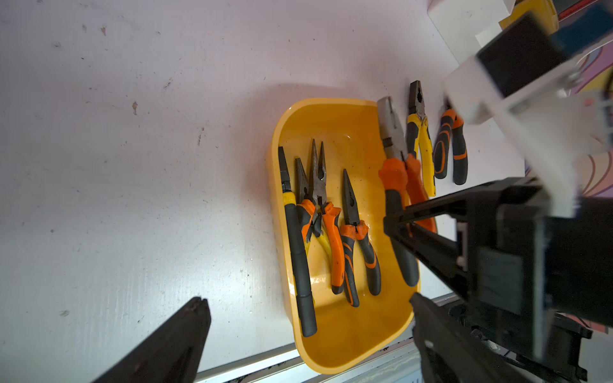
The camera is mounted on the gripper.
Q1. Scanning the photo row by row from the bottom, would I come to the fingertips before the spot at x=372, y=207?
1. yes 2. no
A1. 1.

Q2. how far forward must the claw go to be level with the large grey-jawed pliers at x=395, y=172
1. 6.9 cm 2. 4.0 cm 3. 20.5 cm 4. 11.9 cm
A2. 4.

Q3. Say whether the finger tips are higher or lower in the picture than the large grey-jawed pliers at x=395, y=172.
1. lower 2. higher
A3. 1.

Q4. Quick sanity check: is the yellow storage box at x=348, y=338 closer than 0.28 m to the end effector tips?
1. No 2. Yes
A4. 2.

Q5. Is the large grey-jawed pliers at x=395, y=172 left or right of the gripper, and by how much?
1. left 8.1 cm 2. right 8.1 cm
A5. 2.

